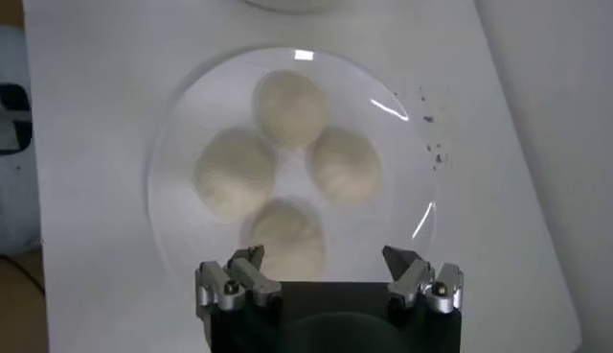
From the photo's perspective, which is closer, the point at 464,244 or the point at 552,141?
the point at 464,244

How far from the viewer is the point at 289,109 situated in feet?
1.205

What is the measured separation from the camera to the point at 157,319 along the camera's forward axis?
295 mm

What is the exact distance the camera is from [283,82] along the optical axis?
36.5 cm

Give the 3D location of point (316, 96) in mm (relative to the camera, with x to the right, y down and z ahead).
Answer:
(8, -99, 378)

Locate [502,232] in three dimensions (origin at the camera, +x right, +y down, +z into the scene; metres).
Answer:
(0.255, 0.069, 0.419)

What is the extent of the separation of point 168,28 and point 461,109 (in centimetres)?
39.1

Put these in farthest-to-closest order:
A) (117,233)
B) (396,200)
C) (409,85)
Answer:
1. (409,85)
2. (396,200)
3. (117,233)

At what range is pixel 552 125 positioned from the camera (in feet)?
1.459

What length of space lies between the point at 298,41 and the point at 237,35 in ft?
0.247

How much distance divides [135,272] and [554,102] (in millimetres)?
561

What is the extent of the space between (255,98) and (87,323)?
0.269m

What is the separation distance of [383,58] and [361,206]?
206 millimetres

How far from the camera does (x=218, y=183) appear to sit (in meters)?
0.294

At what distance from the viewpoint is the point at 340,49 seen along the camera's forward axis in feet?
1.352

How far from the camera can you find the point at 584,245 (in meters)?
0.427

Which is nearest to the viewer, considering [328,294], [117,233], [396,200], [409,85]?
[328,294]

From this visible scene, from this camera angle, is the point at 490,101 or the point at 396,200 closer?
the point at 396,200

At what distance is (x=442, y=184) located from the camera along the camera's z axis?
0.409 metres

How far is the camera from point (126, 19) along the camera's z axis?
0.350 meters

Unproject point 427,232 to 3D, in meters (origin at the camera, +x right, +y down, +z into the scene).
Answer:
(0.142, 0.063, 0.383)

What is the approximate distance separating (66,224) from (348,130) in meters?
0.305

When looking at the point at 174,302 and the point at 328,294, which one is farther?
the point at 174,302
